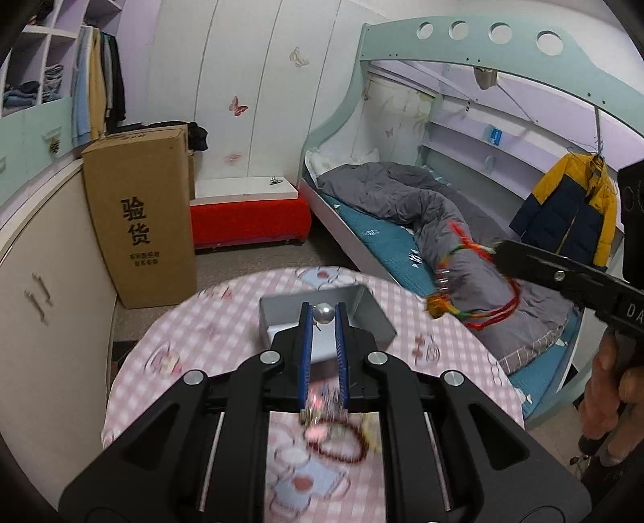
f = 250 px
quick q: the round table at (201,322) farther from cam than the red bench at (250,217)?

No.

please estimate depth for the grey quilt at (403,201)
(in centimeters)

126.1

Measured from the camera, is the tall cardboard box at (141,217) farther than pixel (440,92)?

No.

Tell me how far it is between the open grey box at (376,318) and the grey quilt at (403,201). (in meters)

1.073

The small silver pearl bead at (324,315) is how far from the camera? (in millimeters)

132

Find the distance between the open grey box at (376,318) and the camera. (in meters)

0.304

